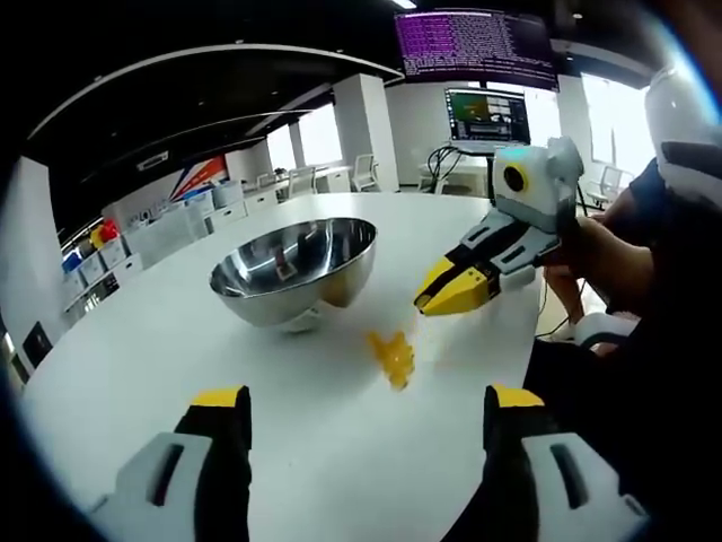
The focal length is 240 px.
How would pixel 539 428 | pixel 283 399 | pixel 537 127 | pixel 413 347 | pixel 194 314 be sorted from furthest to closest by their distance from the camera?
1. pixel 537 127
2. pixel 194 314
3. pixel 413 347
4. pixel 283 399
5. pixel 539 428

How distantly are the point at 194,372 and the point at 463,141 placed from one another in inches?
36.81

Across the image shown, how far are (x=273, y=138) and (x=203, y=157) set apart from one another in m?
2.11

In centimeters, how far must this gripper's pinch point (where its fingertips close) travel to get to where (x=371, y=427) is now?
7.1

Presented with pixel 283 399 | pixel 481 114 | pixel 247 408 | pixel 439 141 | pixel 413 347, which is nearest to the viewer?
pixel 247 408

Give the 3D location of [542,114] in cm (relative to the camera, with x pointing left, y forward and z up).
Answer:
(-264.6, 227.7, 246.5)

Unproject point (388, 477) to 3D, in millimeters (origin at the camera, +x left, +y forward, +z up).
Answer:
(-13, 117, -134)

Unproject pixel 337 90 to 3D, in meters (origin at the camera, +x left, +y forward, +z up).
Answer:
(0.575, 3.407, 3.404)

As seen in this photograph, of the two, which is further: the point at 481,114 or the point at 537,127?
the point at 537,127

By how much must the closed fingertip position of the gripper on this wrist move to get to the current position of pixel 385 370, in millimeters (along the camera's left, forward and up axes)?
(-17, 78, -35)

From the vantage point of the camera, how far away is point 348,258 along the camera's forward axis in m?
0.31

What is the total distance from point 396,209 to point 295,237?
439mm

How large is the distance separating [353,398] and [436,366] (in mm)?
77

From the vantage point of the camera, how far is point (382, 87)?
340.6 cm

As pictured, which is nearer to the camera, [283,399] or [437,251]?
[283,399]

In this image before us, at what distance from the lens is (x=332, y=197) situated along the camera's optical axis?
1082 mm

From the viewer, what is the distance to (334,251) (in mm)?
321

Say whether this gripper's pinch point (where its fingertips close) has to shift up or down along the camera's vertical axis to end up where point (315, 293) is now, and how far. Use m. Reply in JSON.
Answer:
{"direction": "up", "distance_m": 0.037}

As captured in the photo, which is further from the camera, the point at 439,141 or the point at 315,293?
the point at 439,141

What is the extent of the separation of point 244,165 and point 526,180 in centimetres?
746.7

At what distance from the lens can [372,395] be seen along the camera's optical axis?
18.2cm

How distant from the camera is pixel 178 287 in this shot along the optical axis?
1.505 feet

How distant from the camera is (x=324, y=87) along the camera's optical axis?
3.67 metres

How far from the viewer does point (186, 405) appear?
0.17m

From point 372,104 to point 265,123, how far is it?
3328 mm

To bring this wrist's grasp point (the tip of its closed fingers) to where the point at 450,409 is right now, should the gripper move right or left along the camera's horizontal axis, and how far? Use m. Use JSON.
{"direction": "right", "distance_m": 0.066}

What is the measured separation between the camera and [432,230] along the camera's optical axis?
488 mm
